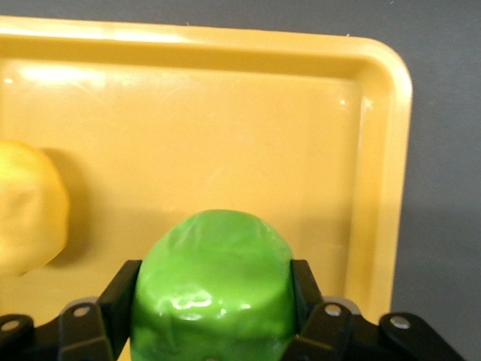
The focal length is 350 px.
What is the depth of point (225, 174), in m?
0.262
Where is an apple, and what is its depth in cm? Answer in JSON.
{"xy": [215, 291], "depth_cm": 11.8}
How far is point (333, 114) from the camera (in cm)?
25.9
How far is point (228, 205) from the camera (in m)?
0.264
